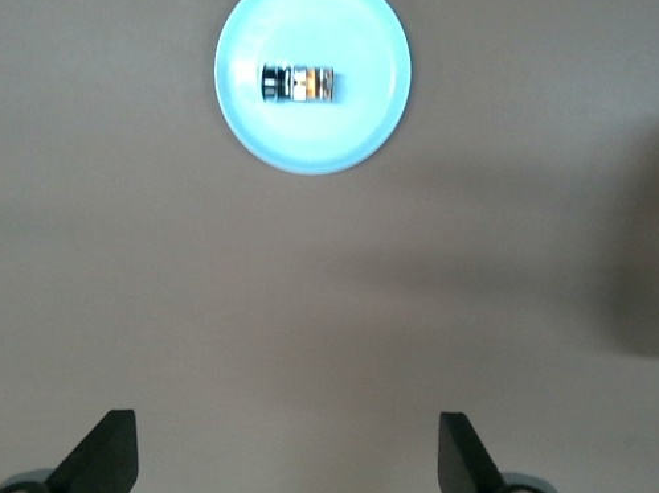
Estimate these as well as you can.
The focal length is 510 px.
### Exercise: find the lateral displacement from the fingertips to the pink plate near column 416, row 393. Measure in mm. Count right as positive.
pink plate not visible

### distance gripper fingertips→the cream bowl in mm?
not in frame

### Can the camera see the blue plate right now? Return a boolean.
true

